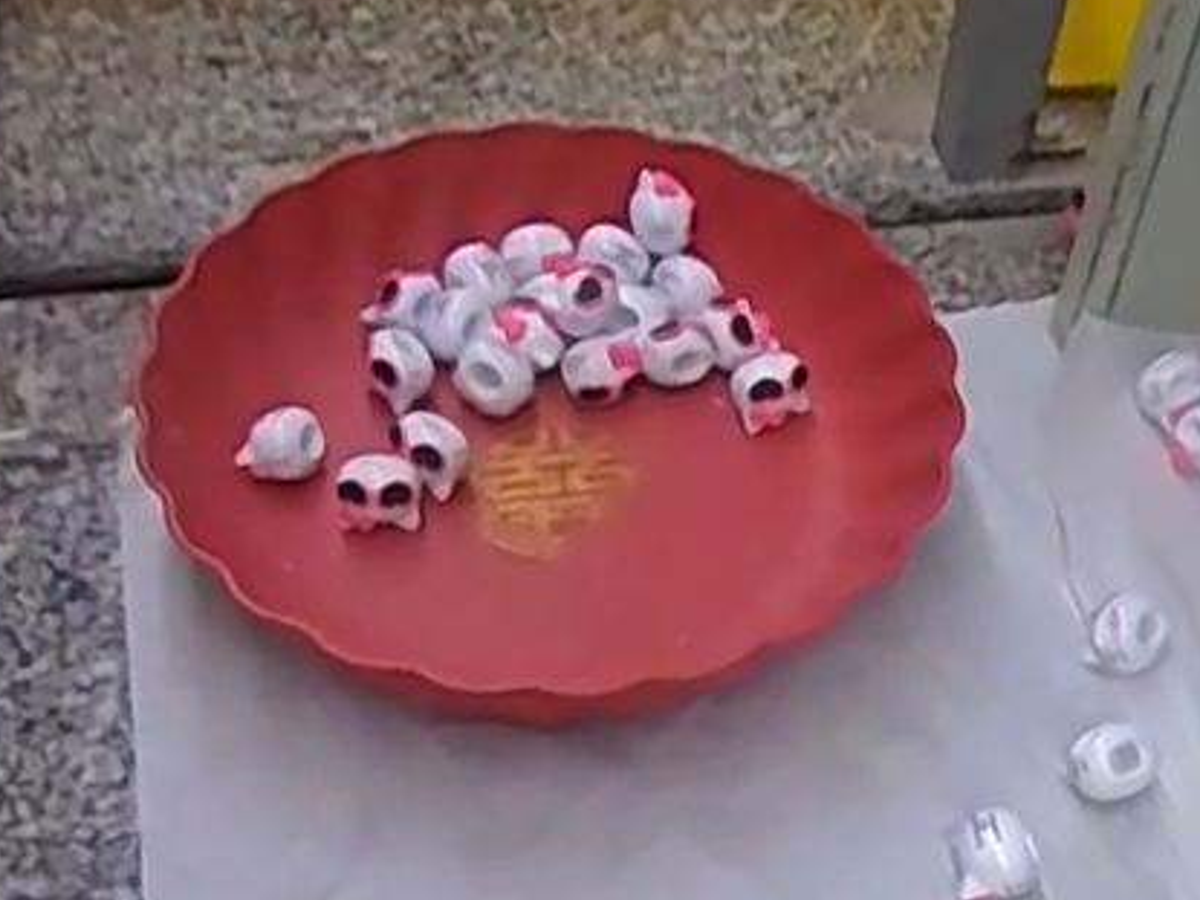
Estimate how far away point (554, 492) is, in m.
0.52
